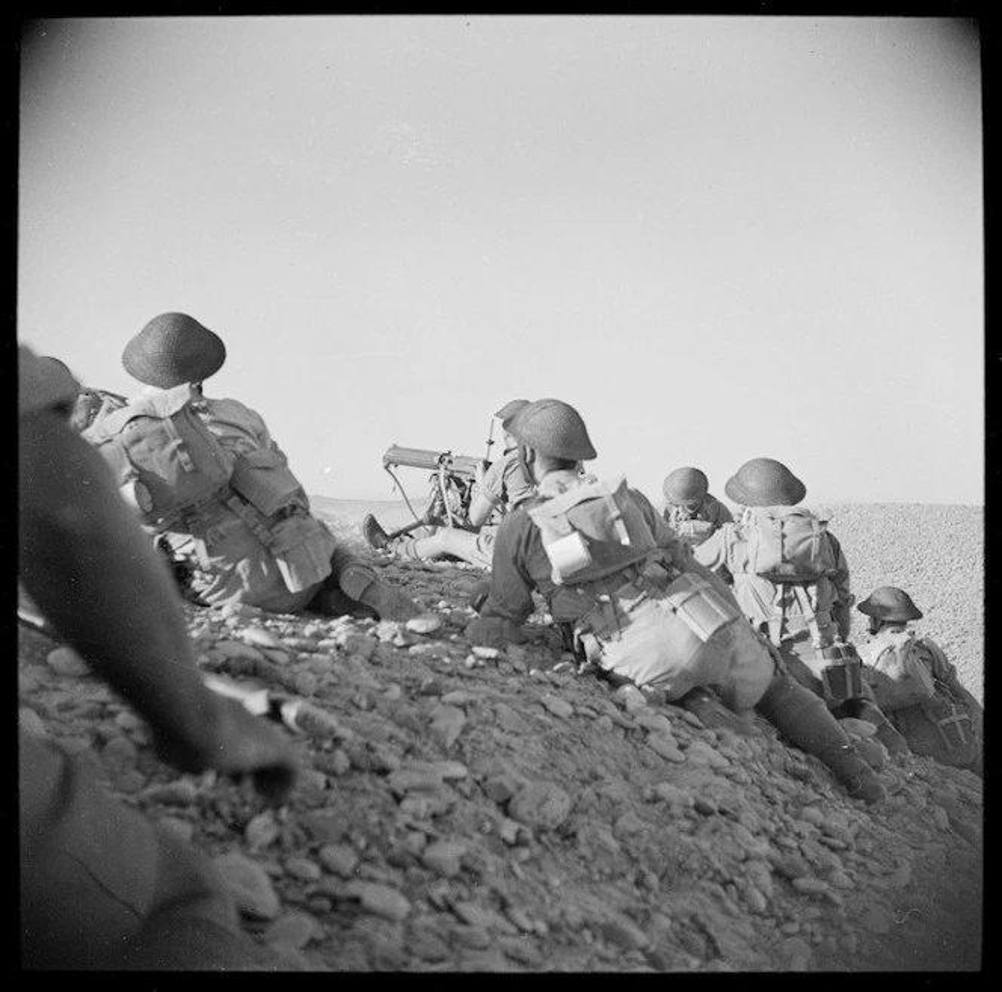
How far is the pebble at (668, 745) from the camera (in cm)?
392.6
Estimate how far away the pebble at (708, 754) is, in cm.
400.6
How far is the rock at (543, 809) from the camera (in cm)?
309.8
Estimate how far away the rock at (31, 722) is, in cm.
250.5
